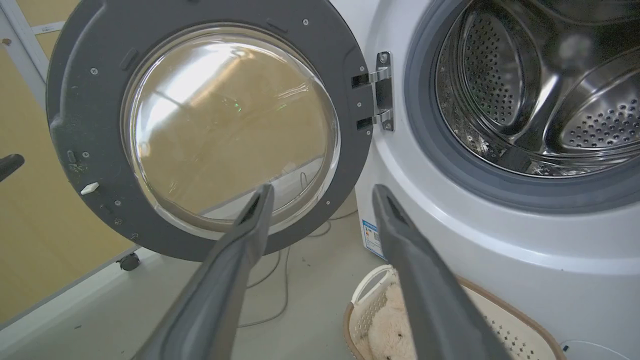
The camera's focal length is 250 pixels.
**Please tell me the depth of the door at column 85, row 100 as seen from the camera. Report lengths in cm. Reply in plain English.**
From where the picture was taken, the door at column 85, row 100 is about 27.9 cm away.

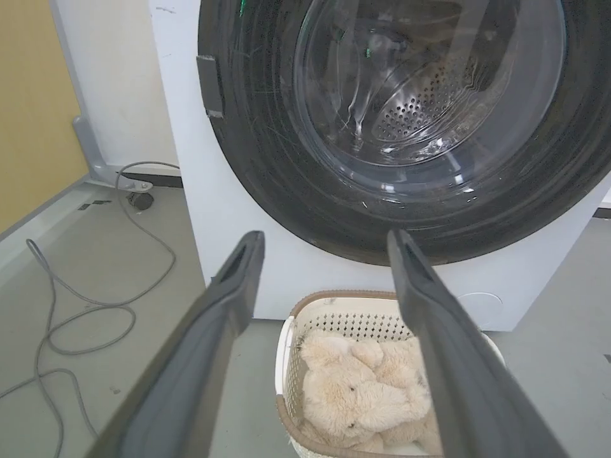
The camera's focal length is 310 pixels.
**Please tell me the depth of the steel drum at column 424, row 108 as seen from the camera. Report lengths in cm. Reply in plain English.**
From where the picture was taken, the steel drum at column 424, row 108 is about 42.2 cm away.

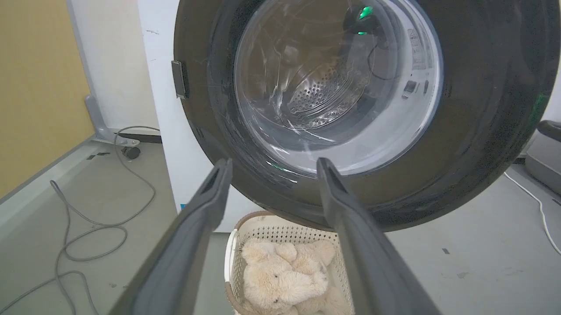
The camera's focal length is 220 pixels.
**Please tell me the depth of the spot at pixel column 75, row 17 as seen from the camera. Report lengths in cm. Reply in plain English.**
From where the picture was taken, the spot at pixel column 75, row 17 is about 75.7 cm away.

